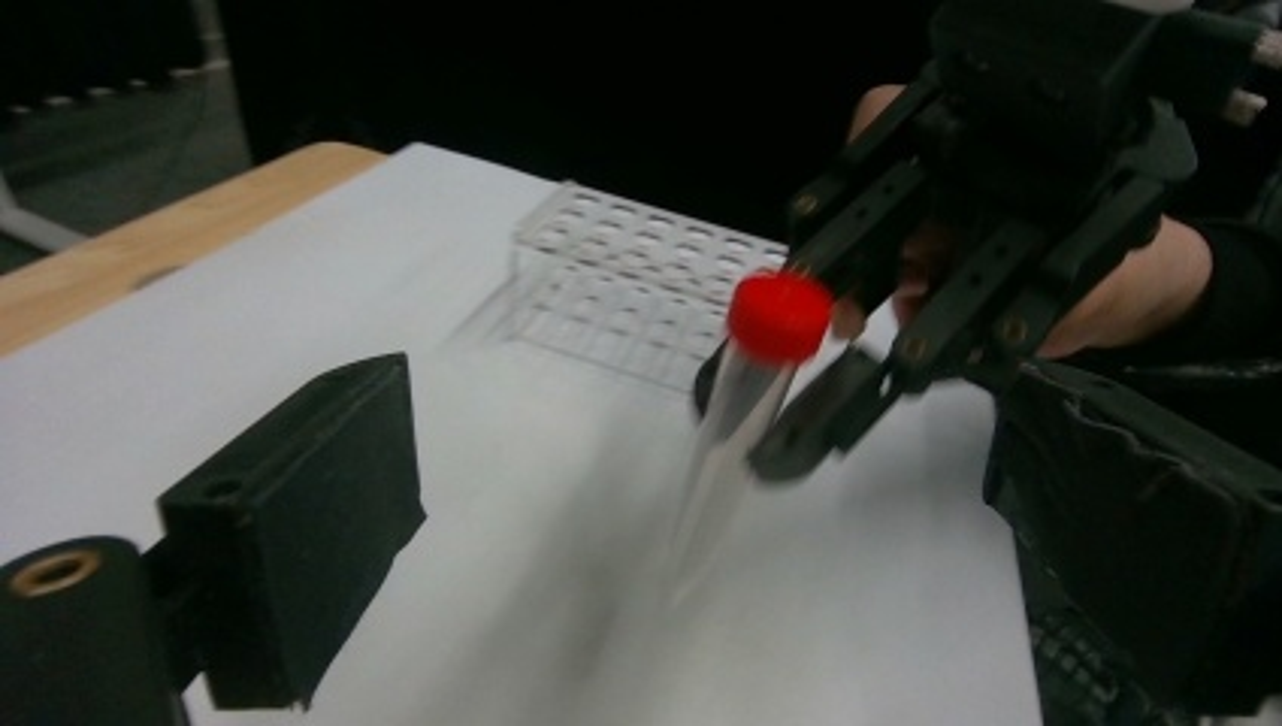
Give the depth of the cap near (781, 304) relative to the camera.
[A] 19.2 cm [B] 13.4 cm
B
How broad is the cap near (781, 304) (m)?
0.020 m
